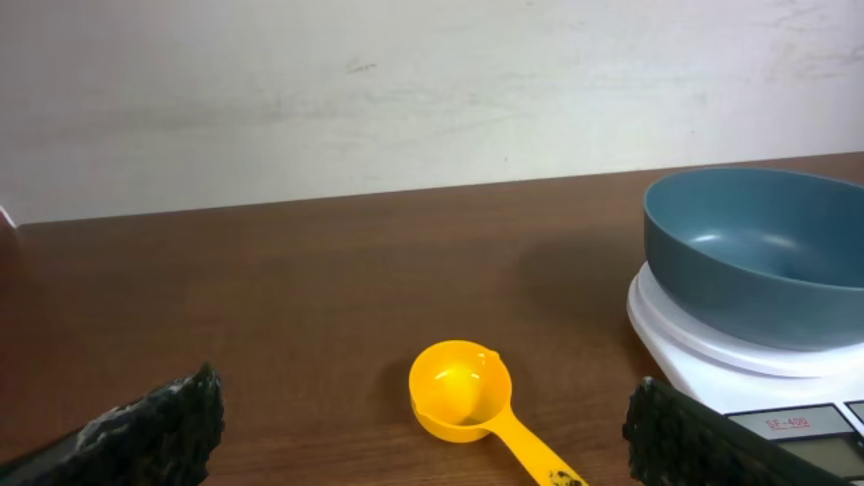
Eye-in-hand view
The remaining forward travel before the fingers are even with the yellow scoop at (x=461, y=386) is 15.4 cm.
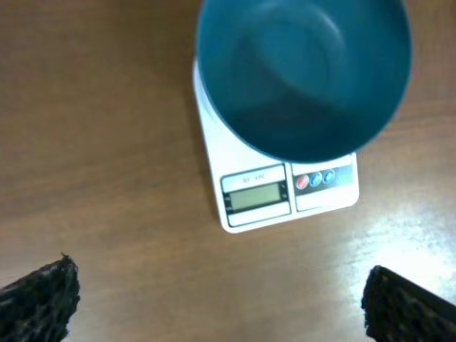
The remaining forward travel before the fingers are even with the white scale at (x=271, y=191) is 20.6 cm.
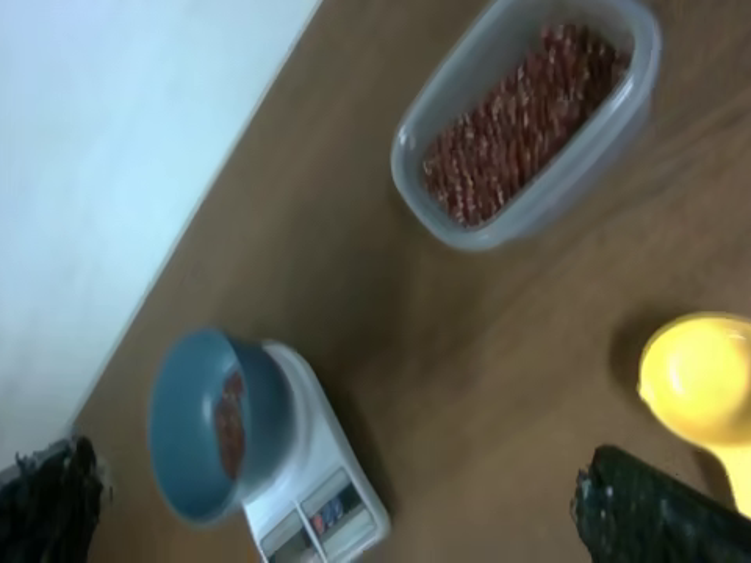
The remaining forward travel before the fingers are even with the yellow scoop at (x=723, y=374) is 14.4 cm.
